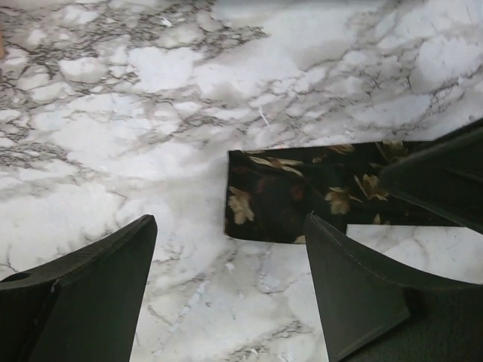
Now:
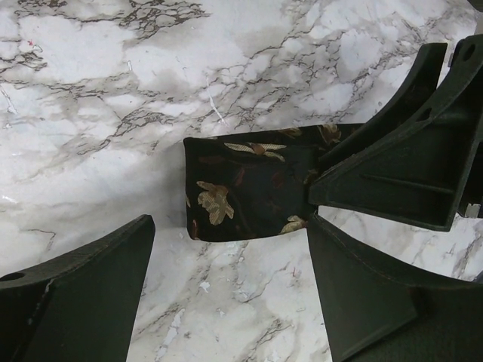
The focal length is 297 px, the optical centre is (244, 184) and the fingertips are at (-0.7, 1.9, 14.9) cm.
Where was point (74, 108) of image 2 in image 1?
[152, 110]
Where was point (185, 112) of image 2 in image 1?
[235, 117]
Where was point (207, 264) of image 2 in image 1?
[234, 248]
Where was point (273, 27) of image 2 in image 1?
[334, 41]
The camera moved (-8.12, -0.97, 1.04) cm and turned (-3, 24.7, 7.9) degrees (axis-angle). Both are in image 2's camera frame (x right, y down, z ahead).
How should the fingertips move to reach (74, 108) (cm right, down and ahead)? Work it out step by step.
Match in image 1: (152, 110)
Lens distortion: small
Without the rotation = (152, 110) rotated by (3, -24.7, -7.9) degrees = (-41, 97)
Disparity in x = -41 - 74 = -115 px
Pixels from centre = -41 - 244 = -285 px
Depth = (focal length * move right - pixels from centre * move ahead) / disparity = (297 * (-8.12) - (-285) * 1.04) / (-115) = (-2411.64 - (-296.4)) / (-115) = -2115.24 / (-115) = 18.4 cm
Right of the camera ≈ -10.7 cm
Down from the camera ≈ -4.8 cm
From the fingertips = (right, down, depth) - fingertips = (-10.7, -4.8, 18.4) - (-0.7, 1.9, 14.9) = (-10.0, -6.7, 3.5) cm
If I closed now, would that point be between the fingertips? no
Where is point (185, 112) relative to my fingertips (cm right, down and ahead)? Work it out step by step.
Match in image 1: (235, 117)
Lens distortion: small
Without the rotation = (235, 117) rotated by (3, -24.7, -7.9) degrees = (83, 103)
Disparity in x = 83 - 185 = -102 px
Pixels from centre = 83 - 244 = -161 px
Depth = (focal length * move right - pixels from centre * move ahead) / disparity = (297 * (-8.12) - (-161) * 1.04) / (-102) = (-2411.64 - (-167.44)) / (-102) = -2244.2 / (-102) = 22.0 cm
Right of the camera = (x - centre x) * depth / focal length = (185 - 244) * 22.0 / 297 = -4.4 cm
Down from the camera = (y - centre y) * depth / focal length = (112 - 184) * 22.0 / 297 = -5.3 cm
From the fingertips = (right, down, depth) - fingertips = (-4.4, -5.3, 22.0) - (-0.7, 1.9, 14.9) = (-3.7, -7.2, 7.1) cm
If I closed now, would that point be between the fingertips? no
